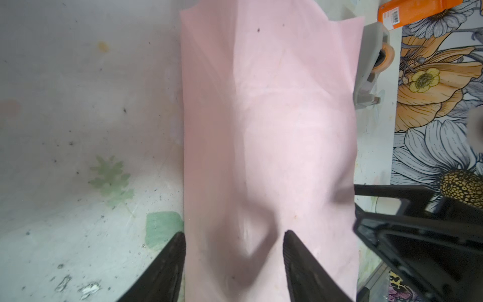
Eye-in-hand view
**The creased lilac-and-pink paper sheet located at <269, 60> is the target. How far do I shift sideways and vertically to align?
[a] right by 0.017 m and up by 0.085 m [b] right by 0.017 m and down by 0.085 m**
a

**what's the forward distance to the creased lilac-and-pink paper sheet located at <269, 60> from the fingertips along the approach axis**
0.027 m.

